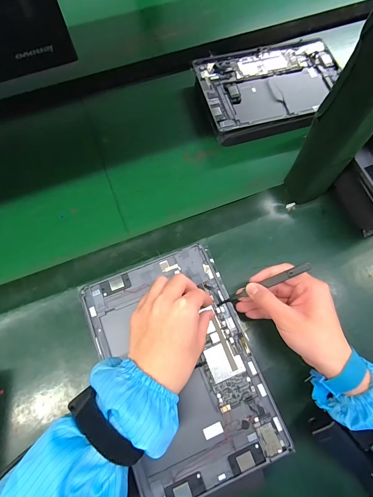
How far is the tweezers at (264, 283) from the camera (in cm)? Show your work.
Opposite edges: (216, 306), (310, 265)
Actual size across the line of sight ≈ 11.9 cm
Size in pixels = √((310 − 216)² + (306 − 265)²) = 103 px
Focal length ≈ 290 px
Depth = focal length × actual size ÷ size in pixels = 290 × 11.9 ÷ 103 = 33.5 cm
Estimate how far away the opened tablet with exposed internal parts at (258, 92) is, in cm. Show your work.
Opposite edges: (206, 103), (341, 69)
Actual size across the line of sight ≈ 24.5 cm
Size in pixels = √((341 − 206)² + (103 − 69)²) = 139 px
Depth = focal length × actual size ÷ size in pixels = 290 × 24.5 ÷ 139 = 51.1 cm
